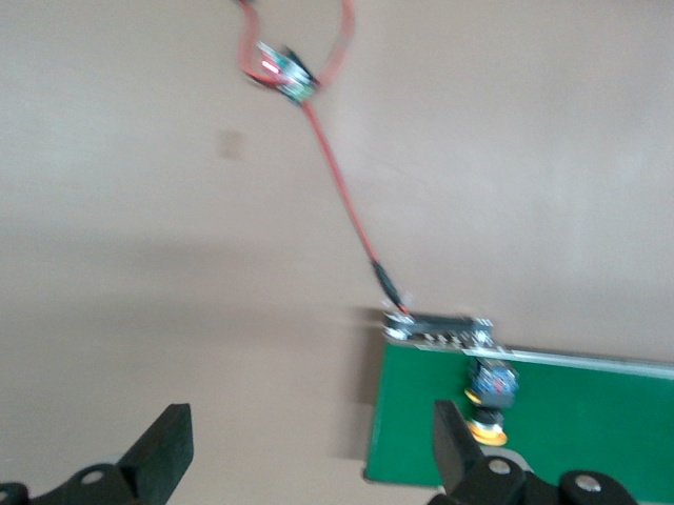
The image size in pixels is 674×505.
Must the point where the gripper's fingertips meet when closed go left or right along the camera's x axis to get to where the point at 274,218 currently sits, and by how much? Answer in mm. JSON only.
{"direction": "left", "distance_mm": 63}

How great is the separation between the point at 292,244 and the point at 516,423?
0.31m

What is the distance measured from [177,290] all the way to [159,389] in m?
0.12

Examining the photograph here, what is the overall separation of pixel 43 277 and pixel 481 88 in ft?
1.73

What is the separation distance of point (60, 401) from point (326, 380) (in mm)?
305

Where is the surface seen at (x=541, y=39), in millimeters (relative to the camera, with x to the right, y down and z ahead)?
(224, -242, 449)

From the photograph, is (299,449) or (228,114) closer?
(228,114)

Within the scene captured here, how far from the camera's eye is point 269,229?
1.491 ft

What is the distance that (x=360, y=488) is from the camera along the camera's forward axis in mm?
503

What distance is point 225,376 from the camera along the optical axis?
472 millimetres

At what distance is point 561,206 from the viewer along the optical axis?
475 mm

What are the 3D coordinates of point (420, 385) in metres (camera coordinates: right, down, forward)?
(0.083, 0.132, 0.418)

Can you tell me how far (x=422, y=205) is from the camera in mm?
463

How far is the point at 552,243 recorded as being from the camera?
479 millimetres

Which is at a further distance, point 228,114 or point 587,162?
point 587,162

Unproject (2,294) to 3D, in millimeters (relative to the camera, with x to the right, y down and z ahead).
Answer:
(-369, 40, 442)

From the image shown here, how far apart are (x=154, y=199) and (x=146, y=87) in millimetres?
117

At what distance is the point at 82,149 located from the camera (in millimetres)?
430

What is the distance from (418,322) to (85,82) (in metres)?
0.42

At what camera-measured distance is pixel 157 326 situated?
459mm

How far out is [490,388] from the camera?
0.41m

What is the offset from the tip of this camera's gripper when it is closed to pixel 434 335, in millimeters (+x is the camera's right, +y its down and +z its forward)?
(108, 19, 261)

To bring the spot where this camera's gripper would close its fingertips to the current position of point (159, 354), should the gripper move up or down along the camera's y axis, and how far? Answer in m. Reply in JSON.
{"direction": "down", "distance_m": 0.048}

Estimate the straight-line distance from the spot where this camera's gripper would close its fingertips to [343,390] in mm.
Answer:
335

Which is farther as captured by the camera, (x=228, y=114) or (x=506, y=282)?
(x=506, y=282)
